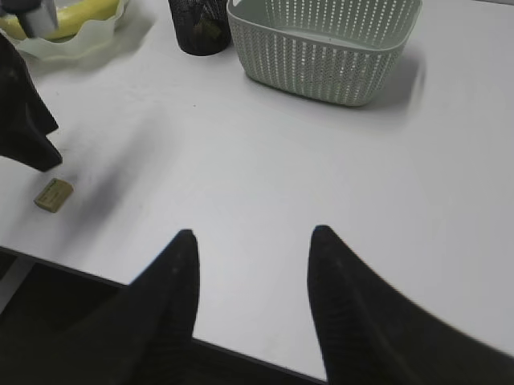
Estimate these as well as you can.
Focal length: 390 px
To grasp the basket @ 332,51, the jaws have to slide right.
